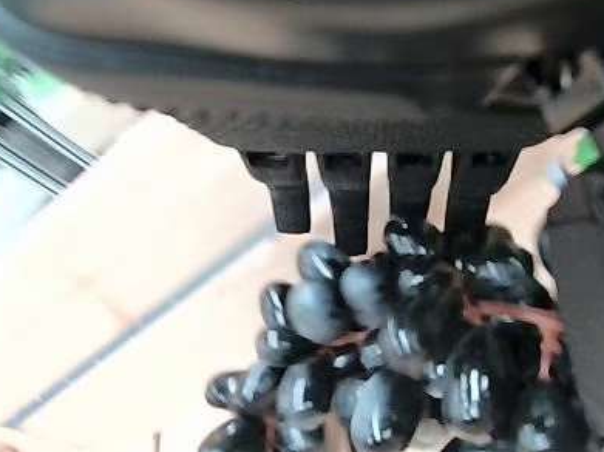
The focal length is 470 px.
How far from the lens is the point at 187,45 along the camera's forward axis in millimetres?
62

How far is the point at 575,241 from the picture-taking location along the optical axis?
83 millimetres

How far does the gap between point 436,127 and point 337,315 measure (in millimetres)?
93

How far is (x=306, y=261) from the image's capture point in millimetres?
162

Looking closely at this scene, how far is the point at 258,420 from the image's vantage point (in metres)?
0.177

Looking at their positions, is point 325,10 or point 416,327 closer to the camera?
point 325,10

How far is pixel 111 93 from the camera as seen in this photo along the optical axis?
0.225 ft

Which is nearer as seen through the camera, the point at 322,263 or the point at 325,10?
the point at 325,10

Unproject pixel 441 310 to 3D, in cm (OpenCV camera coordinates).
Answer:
(3.9, 2.4, 12.7)

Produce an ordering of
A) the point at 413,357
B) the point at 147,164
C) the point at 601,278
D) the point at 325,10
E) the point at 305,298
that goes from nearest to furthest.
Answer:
the point at 325,10 → the point at 601,278 → the point at 413,357 → the point at 305,298 → the point at 147,164

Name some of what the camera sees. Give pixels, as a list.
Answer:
- grapes [396,374]

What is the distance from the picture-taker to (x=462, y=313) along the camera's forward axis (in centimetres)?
12.9

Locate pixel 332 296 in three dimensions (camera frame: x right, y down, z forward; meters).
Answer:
(0.010, 0.024, 0.156)

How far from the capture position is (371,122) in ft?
0.246

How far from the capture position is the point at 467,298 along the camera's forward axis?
134 millimetres

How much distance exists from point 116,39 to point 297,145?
1.31 inches

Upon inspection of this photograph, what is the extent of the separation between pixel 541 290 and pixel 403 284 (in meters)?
0.041

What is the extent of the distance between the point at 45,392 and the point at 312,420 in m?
0.203
